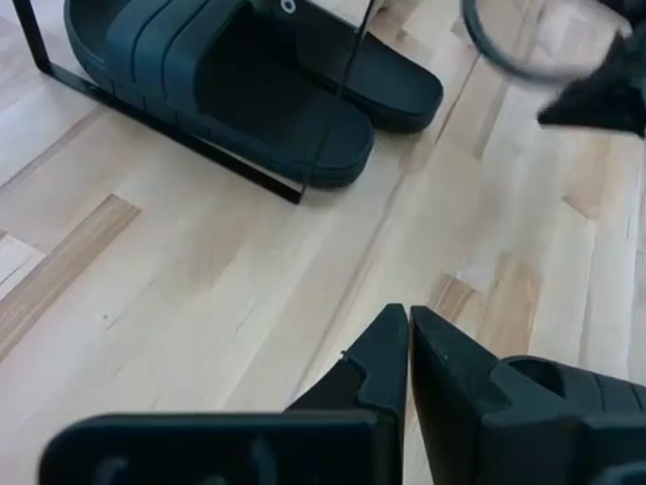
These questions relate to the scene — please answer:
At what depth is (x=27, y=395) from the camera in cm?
24.7

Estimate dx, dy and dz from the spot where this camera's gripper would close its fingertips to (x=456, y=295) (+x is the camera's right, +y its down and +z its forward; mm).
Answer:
(80, 20, 213)

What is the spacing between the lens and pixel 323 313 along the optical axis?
0.297 meters

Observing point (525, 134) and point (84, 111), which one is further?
point (525, 134)

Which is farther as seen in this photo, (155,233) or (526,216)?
(526,216)

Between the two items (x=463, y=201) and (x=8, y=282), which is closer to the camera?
(x=8, y=282)

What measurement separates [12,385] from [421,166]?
305 millimetres

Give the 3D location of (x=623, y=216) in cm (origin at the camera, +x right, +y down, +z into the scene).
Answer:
(29.1, -2.6, 39.2)

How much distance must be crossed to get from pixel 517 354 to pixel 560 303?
0.214ft

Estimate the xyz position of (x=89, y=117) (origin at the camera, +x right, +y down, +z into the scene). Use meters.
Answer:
(-0.161, -0.087, 0.320)

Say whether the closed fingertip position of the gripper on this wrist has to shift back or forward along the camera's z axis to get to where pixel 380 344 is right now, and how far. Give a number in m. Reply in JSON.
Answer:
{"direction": "back", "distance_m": 0.029}

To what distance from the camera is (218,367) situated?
27.2cm

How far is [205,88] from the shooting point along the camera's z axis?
0.310 metres

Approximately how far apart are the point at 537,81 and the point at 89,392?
47.9cm

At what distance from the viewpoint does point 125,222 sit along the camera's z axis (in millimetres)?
294

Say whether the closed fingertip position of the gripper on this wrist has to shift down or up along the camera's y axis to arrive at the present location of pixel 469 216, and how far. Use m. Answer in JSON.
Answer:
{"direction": "up", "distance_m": 0.042}

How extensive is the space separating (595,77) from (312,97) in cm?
20.9

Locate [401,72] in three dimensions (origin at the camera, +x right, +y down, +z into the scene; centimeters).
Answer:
(6.8, -14.7, 37.1)

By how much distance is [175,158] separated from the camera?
321 mm

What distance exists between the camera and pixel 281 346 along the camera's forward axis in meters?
0.283

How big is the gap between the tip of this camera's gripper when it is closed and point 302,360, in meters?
0.187

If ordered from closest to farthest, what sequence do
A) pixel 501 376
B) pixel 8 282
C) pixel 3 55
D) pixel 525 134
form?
pixel 501 376 → pixel 8 282 → pixel 3 55 → pixel 525 134

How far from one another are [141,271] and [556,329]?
30.4 centimetres

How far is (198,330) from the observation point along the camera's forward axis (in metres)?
0.277

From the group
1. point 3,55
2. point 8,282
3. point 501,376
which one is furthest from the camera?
point 3,55

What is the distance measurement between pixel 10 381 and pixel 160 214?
0.400 ft

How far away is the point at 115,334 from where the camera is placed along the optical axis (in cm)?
26.7
